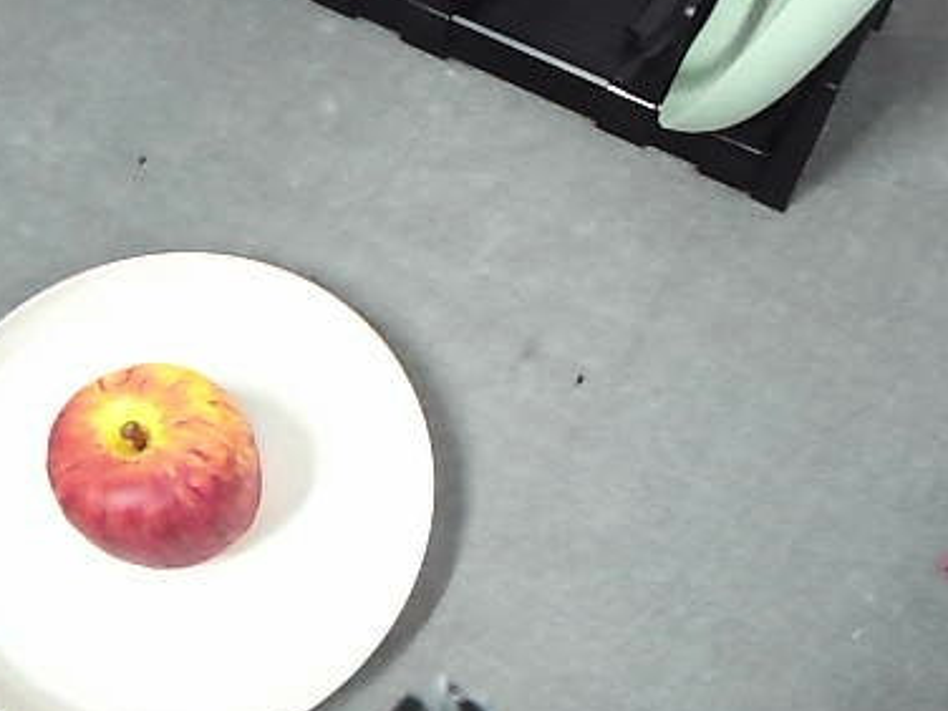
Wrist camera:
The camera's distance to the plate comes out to 0.433 m.
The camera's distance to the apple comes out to 0.382 m.
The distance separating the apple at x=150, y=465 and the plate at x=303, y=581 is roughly 0.080 m.
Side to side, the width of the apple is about 0.072 m.
